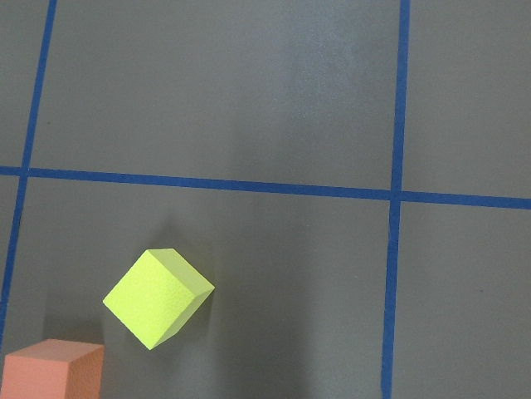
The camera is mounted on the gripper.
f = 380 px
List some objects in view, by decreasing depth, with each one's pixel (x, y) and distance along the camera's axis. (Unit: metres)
- orange cube: [50, 368], 0.334 m
- yellow-green cube: [161, 291], 0.328 m

